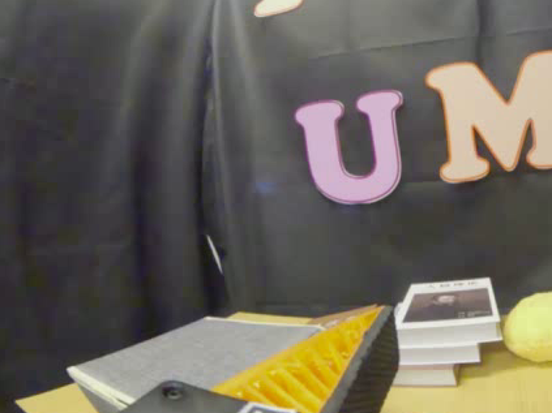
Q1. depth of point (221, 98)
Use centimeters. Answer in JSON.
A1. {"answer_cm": 131.7}

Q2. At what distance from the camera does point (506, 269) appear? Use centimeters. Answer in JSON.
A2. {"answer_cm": 93.0}

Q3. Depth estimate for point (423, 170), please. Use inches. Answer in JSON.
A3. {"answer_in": 40.5}

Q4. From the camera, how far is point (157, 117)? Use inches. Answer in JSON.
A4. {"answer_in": 48.3}

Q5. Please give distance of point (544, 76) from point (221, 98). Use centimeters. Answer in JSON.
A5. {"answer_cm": 95.2}

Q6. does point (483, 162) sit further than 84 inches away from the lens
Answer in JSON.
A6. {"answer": false}

